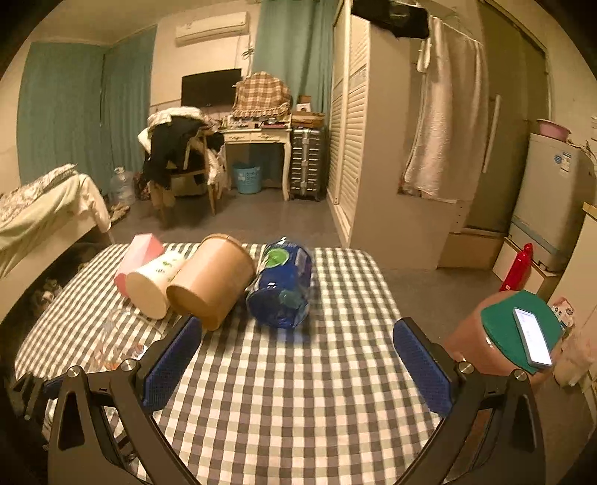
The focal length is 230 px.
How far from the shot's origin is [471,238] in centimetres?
117.7

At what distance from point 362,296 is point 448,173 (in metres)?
0.999

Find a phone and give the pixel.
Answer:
(530, 336)

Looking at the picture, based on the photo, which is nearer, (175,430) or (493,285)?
(175,430)

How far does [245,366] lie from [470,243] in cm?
154.2

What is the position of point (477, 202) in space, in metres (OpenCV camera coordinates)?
(1.102, -0.295, 1.078)

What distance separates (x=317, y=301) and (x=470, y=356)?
334mm

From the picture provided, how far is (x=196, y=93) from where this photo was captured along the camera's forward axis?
1.967 metres

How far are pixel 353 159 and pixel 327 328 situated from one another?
131.6 centimetres

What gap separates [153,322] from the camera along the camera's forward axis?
24.4 centimetres

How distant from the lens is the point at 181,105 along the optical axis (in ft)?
6.665

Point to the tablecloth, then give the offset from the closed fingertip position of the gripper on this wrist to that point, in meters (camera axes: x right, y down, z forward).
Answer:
(299,410), offset (0.000, 0.105, 0.040)

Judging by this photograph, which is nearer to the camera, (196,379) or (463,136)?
(196,379)

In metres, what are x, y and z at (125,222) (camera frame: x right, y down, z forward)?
(-1.617, -0.264, 1.702)

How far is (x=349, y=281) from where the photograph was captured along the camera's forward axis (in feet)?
1.111

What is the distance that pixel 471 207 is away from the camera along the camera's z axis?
109.9cm

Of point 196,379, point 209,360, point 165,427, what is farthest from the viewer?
point 209,360

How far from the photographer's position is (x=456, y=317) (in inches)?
36.34

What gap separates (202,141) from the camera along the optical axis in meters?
1.496
